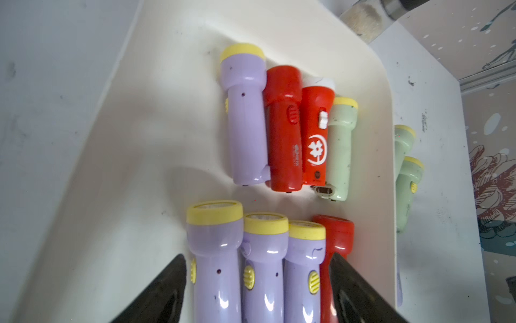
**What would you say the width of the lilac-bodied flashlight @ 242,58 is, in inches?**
Approx. 1.3 in

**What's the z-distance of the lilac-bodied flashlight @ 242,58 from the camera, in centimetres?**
Approx. 16.2 cm

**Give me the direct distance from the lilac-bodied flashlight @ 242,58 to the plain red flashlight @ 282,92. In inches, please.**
Approx. 1.9 in

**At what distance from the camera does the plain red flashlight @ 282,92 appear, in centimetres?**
Approx. 18.3 cm

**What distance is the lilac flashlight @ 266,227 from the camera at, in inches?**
Approx. 5.9 in

